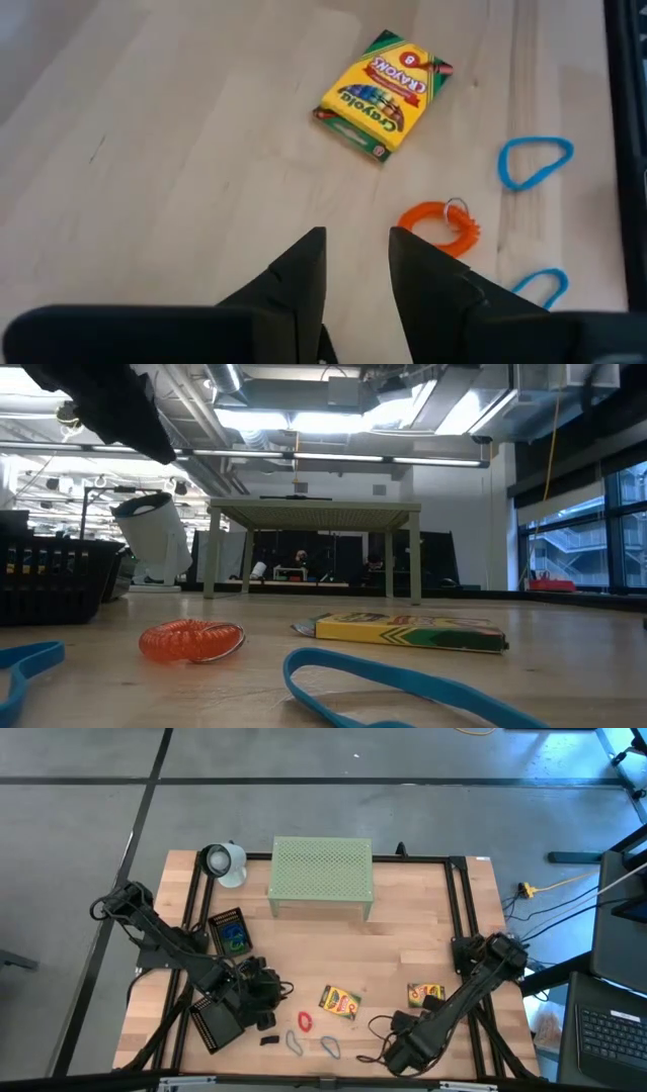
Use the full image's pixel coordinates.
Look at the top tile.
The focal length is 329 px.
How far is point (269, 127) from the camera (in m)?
0.258
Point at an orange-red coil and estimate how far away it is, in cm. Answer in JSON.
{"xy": [439, 225], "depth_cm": 23.6}
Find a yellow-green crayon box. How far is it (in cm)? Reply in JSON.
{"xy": [382, 93], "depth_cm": 26.4}
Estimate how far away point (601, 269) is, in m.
0.233
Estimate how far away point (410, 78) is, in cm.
27.2
